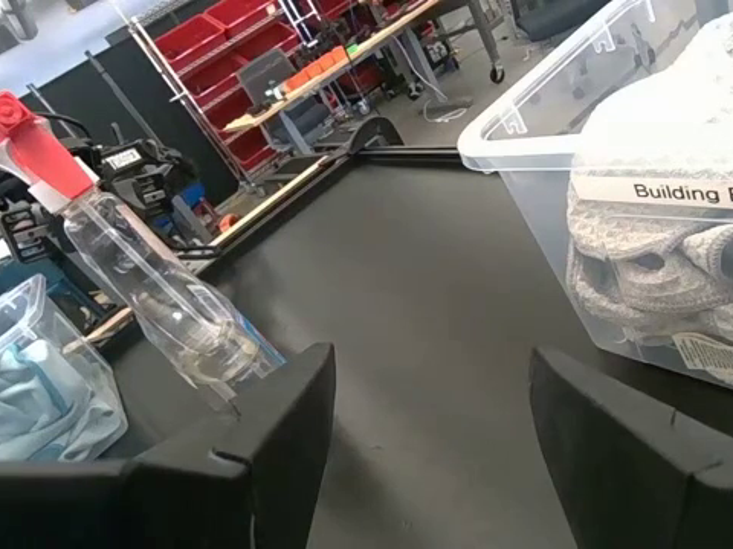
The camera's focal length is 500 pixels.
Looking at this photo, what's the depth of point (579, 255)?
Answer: 0.22 metres.
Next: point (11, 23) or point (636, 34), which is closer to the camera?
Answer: Point (636, 34).
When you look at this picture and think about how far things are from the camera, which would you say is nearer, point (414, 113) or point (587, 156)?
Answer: Point (587, 156).
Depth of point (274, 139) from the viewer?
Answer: 3.81 metres.
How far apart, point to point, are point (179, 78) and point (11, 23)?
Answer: 1.26 metres.
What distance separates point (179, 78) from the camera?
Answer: 3.95 metres.
